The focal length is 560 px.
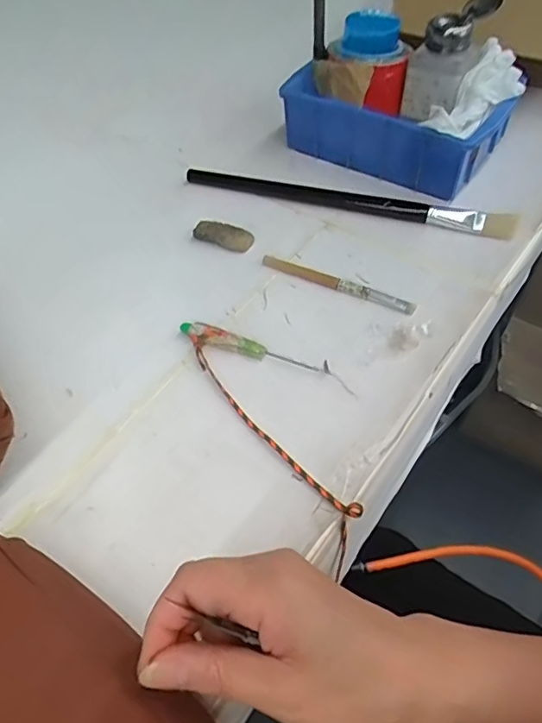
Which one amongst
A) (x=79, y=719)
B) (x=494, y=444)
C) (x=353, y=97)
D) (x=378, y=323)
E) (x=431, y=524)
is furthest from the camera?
(x=431, y=524)

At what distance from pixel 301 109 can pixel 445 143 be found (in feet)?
0.491

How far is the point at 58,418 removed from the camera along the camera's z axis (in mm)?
386

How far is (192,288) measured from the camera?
0.450 metres

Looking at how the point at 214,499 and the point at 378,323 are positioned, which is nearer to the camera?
the point at 214,499

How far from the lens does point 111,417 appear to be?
38.2cm

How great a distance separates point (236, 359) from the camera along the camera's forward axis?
404 millimetres

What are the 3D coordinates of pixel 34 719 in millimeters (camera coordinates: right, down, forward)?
(-98, 147, 231)

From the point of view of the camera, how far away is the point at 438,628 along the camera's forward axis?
26.5cm

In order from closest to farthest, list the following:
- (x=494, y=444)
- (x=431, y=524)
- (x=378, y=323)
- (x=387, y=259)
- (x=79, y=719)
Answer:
(x=79, y=719), (x=378, y=323), (x=387, y=259), (x=494, y=444), (x=431, y=524)

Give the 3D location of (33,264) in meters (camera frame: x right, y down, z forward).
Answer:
(-0.212, -0.086, 0.499)

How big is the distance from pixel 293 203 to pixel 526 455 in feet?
2.886

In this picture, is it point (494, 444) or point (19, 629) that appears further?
point (494, 444)

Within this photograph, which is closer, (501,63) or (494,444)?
(501,63)

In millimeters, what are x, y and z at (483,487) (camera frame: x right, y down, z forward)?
(486, 289, 1279)

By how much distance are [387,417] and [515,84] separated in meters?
0.343

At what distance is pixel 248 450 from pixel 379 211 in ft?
0.855

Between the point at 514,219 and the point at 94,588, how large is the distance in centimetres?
42.3

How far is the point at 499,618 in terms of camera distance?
51.3 centimetres

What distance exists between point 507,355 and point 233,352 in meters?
0.684

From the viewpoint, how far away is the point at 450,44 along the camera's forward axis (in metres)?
0.496

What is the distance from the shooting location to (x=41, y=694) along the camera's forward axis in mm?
236

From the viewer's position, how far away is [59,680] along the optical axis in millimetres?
239
